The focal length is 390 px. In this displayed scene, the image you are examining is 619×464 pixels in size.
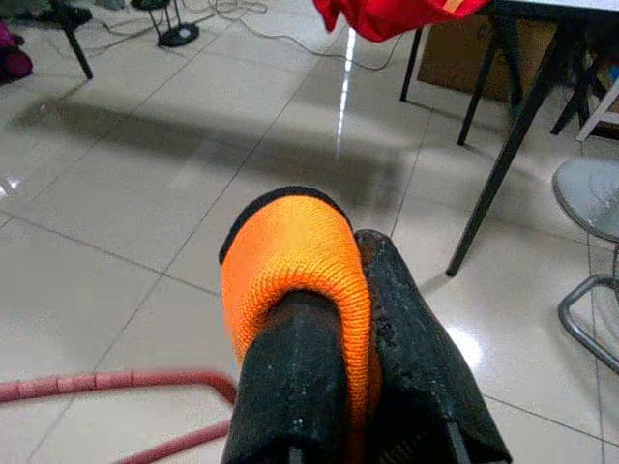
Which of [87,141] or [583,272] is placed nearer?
[583,272]

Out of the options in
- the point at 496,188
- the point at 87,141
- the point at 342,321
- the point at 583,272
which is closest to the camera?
the point at 342,321

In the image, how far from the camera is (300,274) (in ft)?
0.217

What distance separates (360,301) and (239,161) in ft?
3.854

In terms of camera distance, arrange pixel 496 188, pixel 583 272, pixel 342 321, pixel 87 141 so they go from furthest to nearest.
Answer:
pixel 87 141
pixel 583 272
pixel 496 188
pixel 342 321

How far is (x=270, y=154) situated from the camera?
3.991ft

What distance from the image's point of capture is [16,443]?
0.792 m

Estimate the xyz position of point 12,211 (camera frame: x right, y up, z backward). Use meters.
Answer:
(-0.858, 0.049, -1.117)

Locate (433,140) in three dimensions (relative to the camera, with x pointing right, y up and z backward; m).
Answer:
(0.395, 0.280, -1.249)

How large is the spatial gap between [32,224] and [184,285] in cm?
50.2

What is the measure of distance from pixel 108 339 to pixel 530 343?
0.970 metres

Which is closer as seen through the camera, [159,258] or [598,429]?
[598,429]

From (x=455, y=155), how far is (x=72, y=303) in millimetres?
1144

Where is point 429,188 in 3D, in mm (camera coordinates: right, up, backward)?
(348, 117, -1137)

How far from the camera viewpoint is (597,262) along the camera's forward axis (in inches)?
39.27

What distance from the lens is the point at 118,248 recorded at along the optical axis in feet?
3.407

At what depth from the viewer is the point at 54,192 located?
3.781ft

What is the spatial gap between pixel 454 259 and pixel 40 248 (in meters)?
1.078

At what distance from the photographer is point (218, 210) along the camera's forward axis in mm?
1099

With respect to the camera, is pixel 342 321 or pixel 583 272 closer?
pixel 342 321

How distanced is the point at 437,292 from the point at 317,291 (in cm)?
95.3

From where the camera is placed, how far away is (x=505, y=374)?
0.852 m

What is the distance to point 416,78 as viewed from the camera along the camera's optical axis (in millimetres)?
1430
